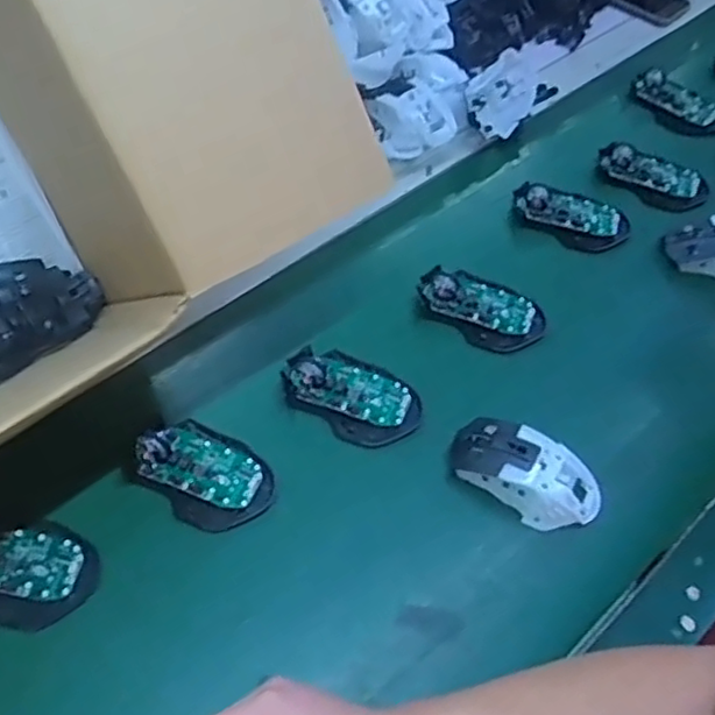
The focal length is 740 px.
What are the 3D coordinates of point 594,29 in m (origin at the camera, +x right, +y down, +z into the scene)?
(0.292, -0.404, 0.940)

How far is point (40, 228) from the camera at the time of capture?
0.605 m

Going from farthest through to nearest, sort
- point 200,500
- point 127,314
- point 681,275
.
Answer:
point 681,275, point 127,314, point 200,500

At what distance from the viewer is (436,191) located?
2.890 feet

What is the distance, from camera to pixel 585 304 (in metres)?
0.755

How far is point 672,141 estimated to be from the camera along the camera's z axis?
2.736ft

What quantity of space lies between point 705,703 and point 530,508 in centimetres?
17.8

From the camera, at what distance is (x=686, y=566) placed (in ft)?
1.779

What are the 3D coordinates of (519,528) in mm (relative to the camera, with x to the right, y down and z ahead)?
(123, 130, 558)

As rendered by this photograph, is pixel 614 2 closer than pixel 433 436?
No

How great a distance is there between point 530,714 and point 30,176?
1.760 ft

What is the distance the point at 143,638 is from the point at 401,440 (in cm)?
24.0

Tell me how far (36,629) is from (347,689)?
0.699ft

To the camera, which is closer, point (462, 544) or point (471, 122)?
point (462, 544)

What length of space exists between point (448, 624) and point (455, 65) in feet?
1.954

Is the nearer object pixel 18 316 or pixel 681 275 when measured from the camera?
pixel 18 316

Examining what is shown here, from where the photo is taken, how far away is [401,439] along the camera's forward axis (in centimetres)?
58.6

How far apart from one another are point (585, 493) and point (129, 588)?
33.9cm

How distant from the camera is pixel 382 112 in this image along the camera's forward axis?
772 millimetres

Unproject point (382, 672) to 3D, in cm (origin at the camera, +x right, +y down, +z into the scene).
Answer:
(1.7, 21.0, 48.1)

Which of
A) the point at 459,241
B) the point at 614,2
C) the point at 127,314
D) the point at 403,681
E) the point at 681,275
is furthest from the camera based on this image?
the point at 614,2

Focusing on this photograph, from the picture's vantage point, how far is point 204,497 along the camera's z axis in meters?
0.539

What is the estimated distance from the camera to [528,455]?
550 millimetres
